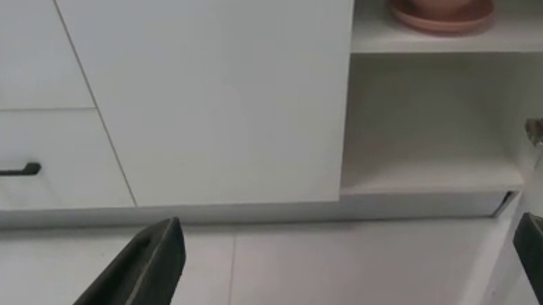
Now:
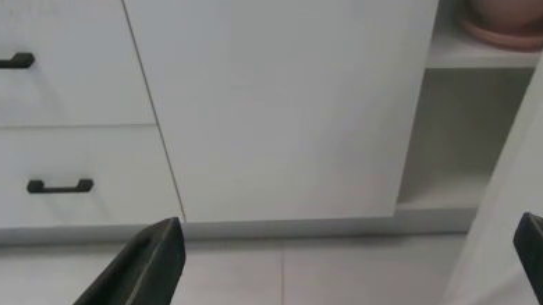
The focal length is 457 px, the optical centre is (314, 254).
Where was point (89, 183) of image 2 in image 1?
[37, 166]
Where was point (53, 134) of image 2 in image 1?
out of view
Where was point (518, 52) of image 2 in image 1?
[448, 37]
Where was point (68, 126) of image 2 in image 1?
[10, 109]
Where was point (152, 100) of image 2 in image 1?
[88, 84]
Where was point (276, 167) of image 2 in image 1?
[218, 152]
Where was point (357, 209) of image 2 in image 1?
[303, 194]
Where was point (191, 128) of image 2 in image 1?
[129, 112]
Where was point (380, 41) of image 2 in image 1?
[306, 25]
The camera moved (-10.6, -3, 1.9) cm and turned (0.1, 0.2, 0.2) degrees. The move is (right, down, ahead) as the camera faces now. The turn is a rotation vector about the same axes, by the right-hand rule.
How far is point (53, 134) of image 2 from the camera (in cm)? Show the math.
Match in image 1: out of view, so can't triangulate
Depth ~ 68.5 cm
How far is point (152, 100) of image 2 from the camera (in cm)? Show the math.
Match in image 1: (88, 84)
Lens distortion: small
Corrected for the turn = (88, 84) rotated by (-0.1, -0.2, -0.2) degrees = (86, 85)
Disparity in x = 86 - 152 = -66 px
Pixels from centre = 86 - 314 = -228 px
Depth = (focal length * move right - pixels from centre * move ahead) / disparity = (457 * (-10.6) - (-228) * 1.9) / (-66) = (-4844.2 - (-433.2)) / (-66) = -4411 / (-66) = 66.8 cm
